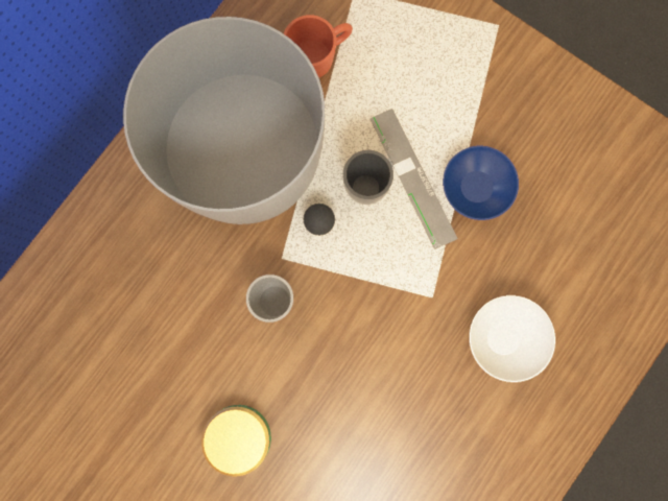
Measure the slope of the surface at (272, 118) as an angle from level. 0°.
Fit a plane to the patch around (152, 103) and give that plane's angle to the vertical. 4°.
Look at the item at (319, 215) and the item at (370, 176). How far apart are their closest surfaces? 0.03 m.
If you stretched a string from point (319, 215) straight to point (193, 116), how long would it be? 0.23 m.
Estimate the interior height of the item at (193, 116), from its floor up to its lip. 0.14 m.
